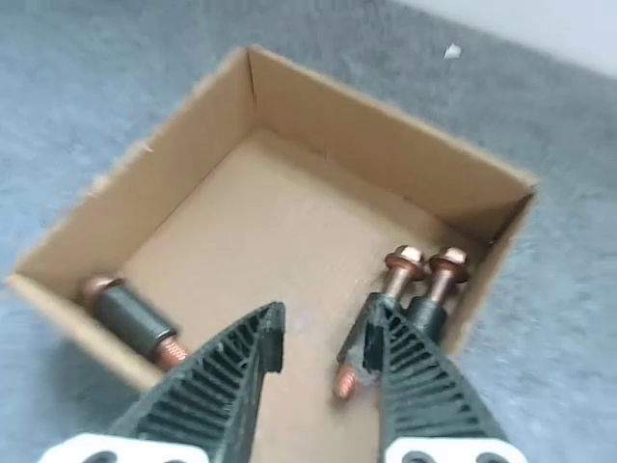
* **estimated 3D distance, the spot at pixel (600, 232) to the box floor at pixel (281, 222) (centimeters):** 17.0
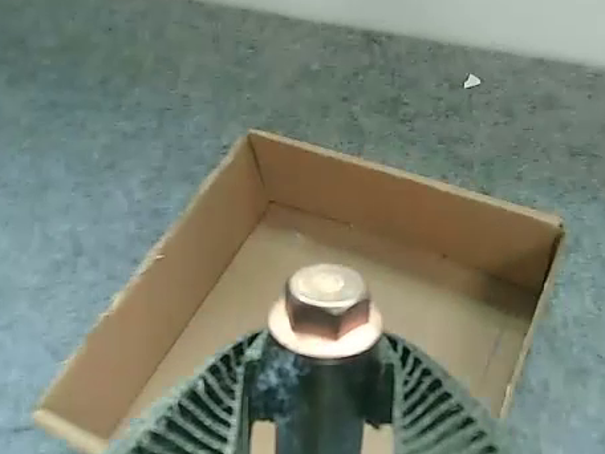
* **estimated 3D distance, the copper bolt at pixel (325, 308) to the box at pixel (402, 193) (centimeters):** 17.1
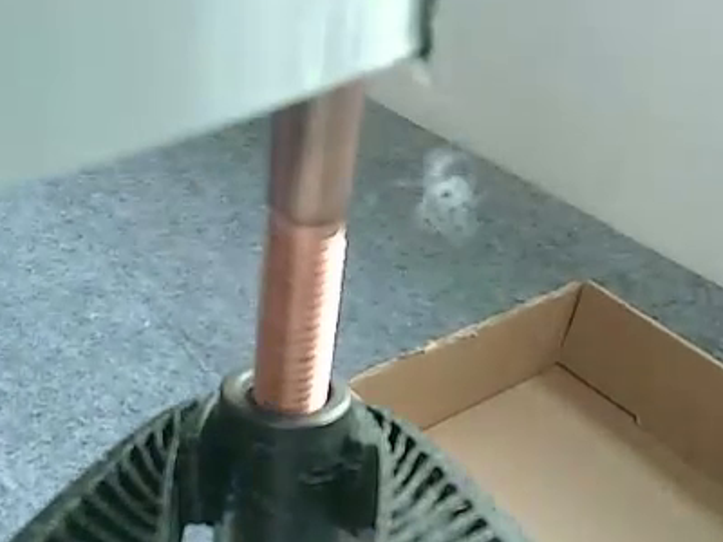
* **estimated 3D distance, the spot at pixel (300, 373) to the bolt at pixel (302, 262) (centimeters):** 1.5
